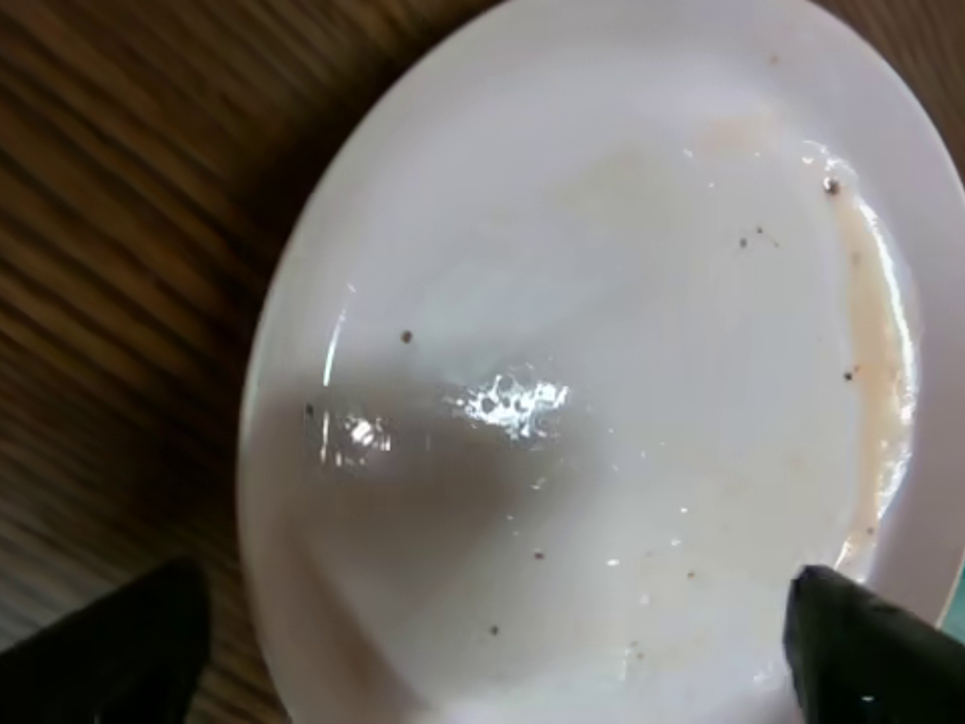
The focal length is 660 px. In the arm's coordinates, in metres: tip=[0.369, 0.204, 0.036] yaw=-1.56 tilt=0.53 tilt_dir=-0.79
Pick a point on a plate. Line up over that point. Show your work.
Plate: at (618, 344)
Spot straight below the gripper: (424, 516)
Gap right in the image ≈ 0.043 m
Gap up in the image ≈ 0.033 m
Image right, in the arm's axes = (cos(yaw), sin(yaw)) = (cos(-1.56), sin(-1.56)) = (0.011, -1.000)
Image up, in the arm's axes = (-sin(yaw), cos(yaw)) = (1.000, 0.011)
Move = gap right × image right + gap up × image up = 0.043 × (0.011, -1.000) + 0.033 × (1.000, 0.011) = (0.033, -0.043) m
New position = tip + move = (0.369, 0.204) + (0.033, -0.043) = (0.402, 0.161) m
Distance to move = √(0.033² + (-0.043)²) = 0.054 m
Lined up before moving (within 0.02 m)? 0.054 ≥ 0.02, so no
